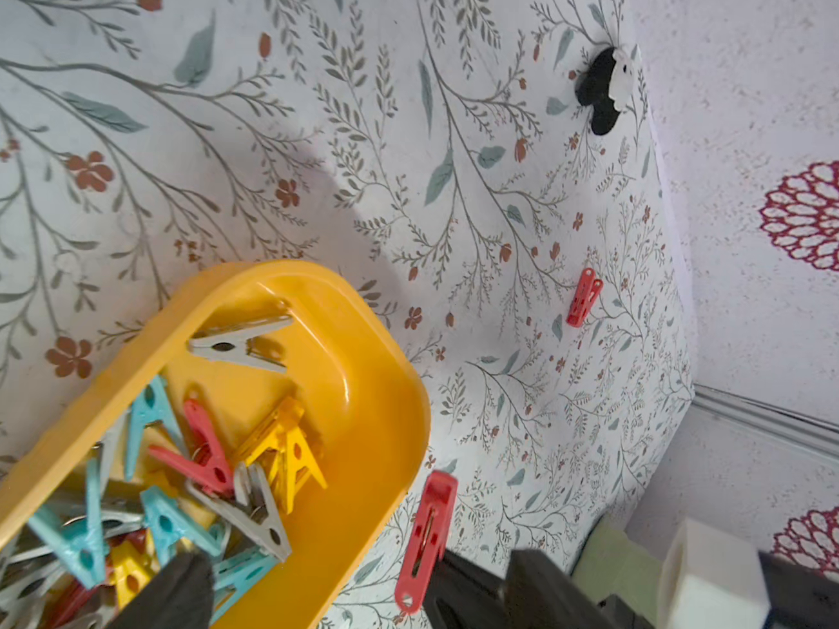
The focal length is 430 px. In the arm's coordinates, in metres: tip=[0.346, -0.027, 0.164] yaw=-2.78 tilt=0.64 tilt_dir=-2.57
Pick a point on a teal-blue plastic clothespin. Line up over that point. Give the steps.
Teal-blue plastic clothespin: pixel (153, 408)
Going straight down, the gripper lands at: (188, 353)
Error right in the image ≈ -0.019 m
Error up in the image ≈ -0.022 m
Image right, in the arm's axes = (cos(yaw), sin(yaw)) = (cos(-2.78), sin(-2.78)) = (-0.935, -0.354)
Image up, in the arm's axes = (-sin(yaw), cos(yaw)) = (0.354, -0.935)
Move = error right * image right + error up * image up = -0.019 * (-0.935, -0.354) + (-0.022) * (0.354, -0.935) = (0.010, 0.027) m
Target = tip + move = (0.346, -0.027) + (0.010, 0.027) = (0.356, 0.000) m
Length of the move = sqrt(0.010^2 + 0.027^2) = 0.029 m
Lined up before the move (within 0.02 m)? 0.029 >= 0.02, so no
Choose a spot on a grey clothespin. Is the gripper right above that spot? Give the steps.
Grey clothespin: pixel (221, 344)
Going straight down, the gripper lands at: (188, 353)
Error right in the image ≈ 0.017 m
Error up in the image ≈ -0.001 m
Image right, in the arm's axes = (cos(yaw), sin(yaw)) = (cos(-2.78), sin(-2.78)) = (-0.935, -0.354)
Image up, in the arm's axes = (-sin(yaw), cos(yaw)) = (0.354, -0.935)
Move = error right * image right + error up * image up = 0.017 * (-0.935, -0.354) + (-0.001) * (0.354, -0.935) = (-0.016, -0.005) m
Target = tip + move = (0.346, -0.027) + (-0.016, -0.005) = (0.330, -0.032) m
Length of the move = sqrt((-0.016)^2 + (-0.005)^2) = 0.017 m
Lined up (within 0.02 m)? 0.017 < 0.02, so yes
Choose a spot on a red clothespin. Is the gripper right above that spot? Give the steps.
Red clothespin: pixel (591, 285)
Going straight down, the gripper lands at: (188, 353)
Error right in the image ≈ 0.391 m
Error up in the image ≈ -0.030 m (as if seen from straight overhead; perspective puts the point's pixel above the landing spot)
Image right, in the arm's axes = (cos(yaw), sin(yaw)) = (cos(-2.78), sin(-2.78)) = (-0.935, -0.354)
Image up, in the arm's axes = (-sin(yaw), cos(yaw)) = (0.354, -0.935)
Move = error right * image right + error up * image up = 0.391 * (-0.935, -0.354) + (-0.030) * (0.354, -0.935) = (-0.376, -0.110) m
Target = tip + move = (0.346, -0.027) + (-0.376, -0.110) = (-0.030, -0.137) m
Length of the move = sqrt((-0.376)^2 + (-0.110)^2) = 0.392 m
Lined up (within 0.02 m)? 0.392 >= 0.02, so no
